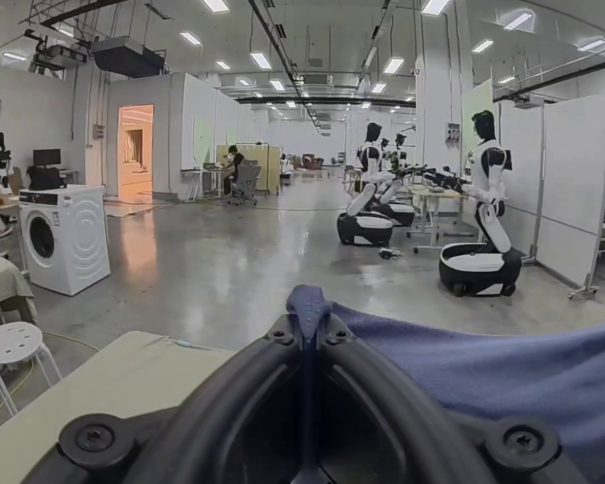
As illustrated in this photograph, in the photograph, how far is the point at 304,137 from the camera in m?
7.426

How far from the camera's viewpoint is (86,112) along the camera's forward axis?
18.427ft

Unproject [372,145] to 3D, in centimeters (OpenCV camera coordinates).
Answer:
(90.2, -121.3, 364.2)

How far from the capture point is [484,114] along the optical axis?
82.69 inches

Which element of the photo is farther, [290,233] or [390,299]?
[290,233]

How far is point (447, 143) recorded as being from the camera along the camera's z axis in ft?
17.325

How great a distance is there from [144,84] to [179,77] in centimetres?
100.1

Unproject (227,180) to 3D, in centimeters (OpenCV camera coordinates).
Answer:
(-177.3, -142.5, 690.6)

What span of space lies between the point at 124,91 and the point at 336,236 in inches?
253.16

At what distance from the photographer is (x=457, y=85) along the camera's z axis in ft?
16.290

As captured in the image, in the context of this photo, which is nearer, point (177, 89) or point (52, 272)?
point (52, 272)

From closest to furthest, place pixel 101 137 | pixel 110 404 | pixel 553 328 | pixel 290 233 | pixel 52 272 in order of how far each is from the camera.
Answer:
pixel 110 404 → pixel 553 328 → pixel 52 272 → pixel 290 233 → pixel 101 137

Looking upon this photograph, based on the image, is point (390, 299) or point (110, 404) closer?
point (110, 404)

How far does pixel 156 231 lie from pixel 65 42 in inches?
203.80

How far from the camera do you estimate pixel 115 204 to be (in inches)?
238.71

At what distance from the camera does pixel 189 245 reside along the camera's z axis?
3.804 metres

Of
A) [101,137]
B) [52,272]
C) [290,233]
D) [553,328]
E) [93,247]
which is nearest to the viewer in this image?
[553,328]

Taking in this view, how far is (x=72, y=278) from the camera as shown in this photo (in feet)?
6.580

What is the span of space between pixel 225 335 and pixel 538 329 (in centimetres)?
217.8

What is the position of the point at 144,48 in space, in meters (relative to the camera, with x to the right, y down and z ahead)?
(-3.573, -4.089, 5.152)

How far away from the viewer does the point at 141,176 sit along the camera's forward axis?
6.839m

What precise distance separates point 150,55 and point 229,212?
4.129m

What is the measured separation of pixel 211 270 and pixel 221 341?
4.278 ft
